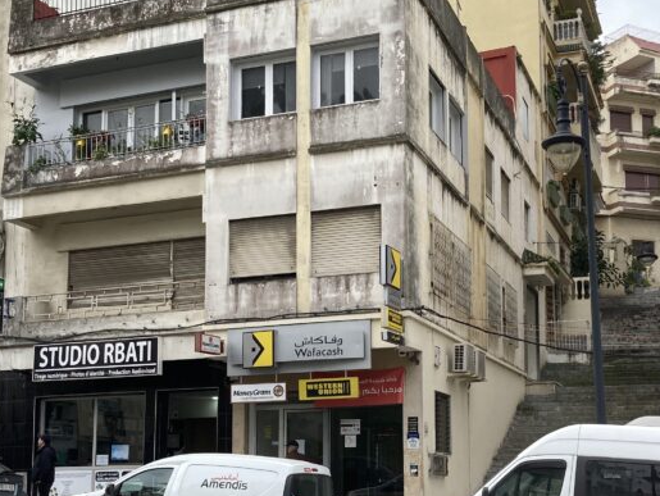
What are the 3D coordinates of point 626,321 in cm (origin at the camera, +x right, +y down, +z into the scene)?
(936, 230, 3078)

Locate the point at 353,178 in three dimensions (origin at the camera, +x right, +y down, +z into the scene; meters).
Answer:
(0.44, -1.27, 18.56)

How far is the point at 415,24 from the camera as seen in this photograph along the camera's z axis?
19.3 m

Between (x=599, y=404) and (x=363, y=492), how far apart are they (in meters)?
5.03

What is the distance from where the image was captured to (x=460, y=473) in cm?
1979

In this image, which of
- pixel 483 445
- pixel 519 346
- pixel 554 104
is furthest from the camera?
pixel 554 104

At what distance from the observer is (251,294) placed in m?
18.9

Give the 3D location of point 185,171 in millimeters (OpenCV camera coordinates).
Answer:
(-2886, -1518, 20222)

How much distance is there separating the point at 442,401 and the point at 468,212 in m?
4.99

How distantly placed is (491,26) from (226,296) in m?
16.5

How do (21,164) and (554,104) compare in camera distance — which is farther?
(554,104)

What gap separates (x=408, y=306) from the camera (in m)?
17.9

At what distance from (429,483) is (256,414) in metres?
3.61

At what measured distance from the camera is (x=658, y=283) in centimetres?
5186

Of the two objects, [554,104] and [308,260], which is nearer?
[308,260]

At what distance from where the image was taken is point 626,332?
1150 inches

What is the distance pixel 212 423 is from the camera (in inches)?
798

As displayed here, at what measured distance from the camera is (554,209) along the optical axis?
3405 cm

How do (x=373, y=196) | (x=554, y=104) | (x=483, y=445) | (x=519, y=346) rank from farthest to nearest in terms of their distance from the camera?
(x=554, y=104) → (x=519, y=346) → (x=483, y=445) → (x=373, y=196)

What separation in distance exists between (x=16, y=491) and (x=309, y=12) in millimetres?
10283

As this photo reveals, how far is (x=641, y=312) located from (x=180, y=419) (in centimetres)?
1713

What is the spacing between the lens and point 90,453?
21077mm
